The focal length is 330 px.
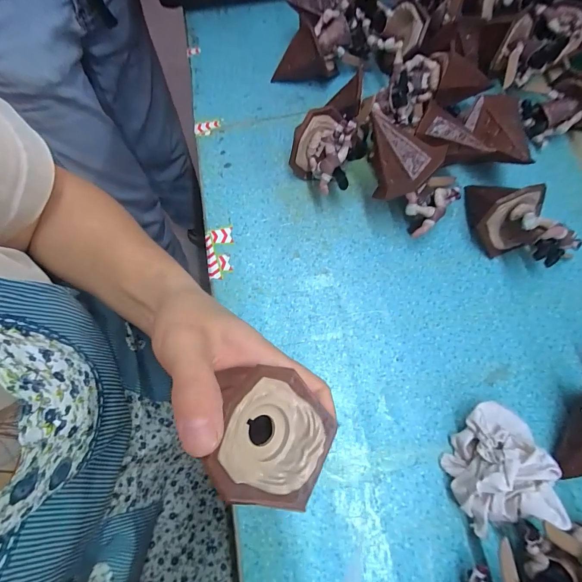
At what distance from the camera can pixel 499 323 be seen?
11.33 inches

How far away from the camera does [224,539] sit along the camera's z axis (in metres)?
0.386

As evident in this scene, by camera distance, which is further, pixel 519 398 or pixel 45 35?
pixel 45 35

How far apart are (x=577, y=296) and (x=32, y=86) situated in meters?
0.641

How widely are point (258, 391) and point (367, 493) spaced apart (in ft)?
0.467

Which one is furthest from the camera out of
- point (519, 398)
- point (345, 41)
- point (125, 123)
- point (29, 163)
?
point (125, 123)

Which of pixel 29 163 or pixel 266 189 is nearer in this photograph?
pixel 29 163

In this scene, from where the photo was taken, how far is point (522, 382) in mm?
272

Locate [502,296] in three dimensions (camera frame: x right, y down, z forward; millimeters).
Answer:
(189, 5, 298)

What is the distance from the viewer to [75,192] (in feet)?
0.943

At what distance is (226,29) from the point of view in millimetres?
435

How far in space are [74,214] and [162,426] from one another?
0.231m

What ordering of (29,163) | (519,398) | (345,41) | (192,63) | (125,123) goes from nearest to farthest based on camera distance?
(29,163) < (519,398) < (345,41) < (192,63) < (125,123)

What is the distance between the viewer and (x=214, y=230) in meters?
0.320

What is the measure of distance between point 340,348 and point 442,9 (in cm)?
38.0

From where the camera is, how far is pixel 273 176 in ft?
1.121

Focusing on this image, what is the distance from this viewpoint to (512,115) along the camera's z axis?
1.006 ft

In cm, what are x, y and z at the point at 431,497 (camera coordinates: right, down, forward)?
(10.2, 15.0, 24.2)

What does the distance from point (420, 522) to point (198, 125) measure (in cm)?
41.9

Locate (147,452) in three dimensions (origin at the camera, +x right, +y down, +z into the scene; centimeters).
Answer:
(-14.4, 16.3, 33.5)

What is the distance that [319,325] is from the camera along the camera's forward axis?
288 millimetres

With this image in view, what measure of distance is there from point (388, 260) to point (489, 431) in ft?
0.510

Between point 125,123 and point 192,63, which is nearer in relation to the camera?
point 192,63
